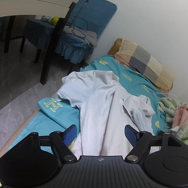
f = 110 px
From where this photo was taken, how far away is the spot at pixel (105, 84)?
Roughly 43.7 centimetres

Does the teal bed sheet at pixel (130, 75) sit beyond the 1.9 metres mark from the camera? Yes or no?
No

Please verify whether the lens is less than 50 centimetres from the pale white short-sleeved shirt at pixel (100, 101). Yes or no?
Yes

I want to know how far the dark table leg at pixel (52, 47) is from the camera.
Roughly 68.5 centimetres

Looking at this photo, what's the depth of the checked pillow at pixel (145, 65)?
Roughly 91.5 centimetres

